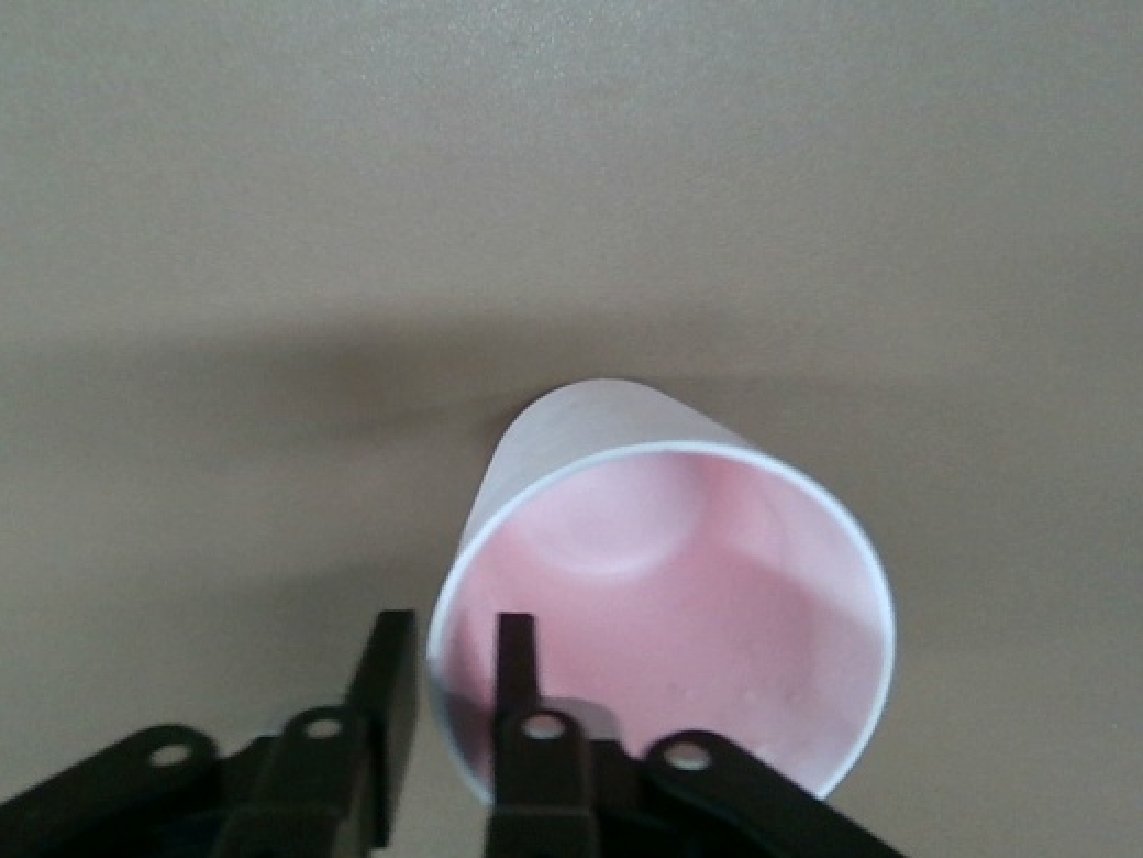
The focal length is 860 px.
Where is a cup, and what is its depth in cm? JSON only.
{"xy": [704, 592], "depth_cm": 19.2}
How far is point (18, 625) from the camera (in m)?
0.214
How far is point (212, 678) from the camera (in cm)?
21.9
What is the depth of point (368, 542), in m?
0.213
